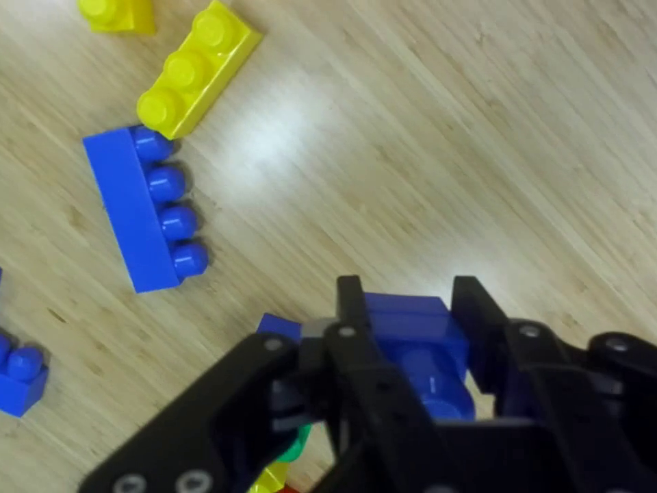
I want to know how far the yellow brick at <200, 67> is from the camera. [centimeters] 32.3 cm
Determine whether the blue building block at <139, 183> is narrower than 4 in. yep
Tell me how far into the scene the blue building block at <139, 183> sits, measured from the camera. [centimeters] 37.2 cm
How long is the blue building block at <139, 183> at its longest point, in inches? 4.9 in
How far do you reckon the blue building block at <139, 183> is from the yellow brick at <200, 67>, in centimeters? 10.2 cm
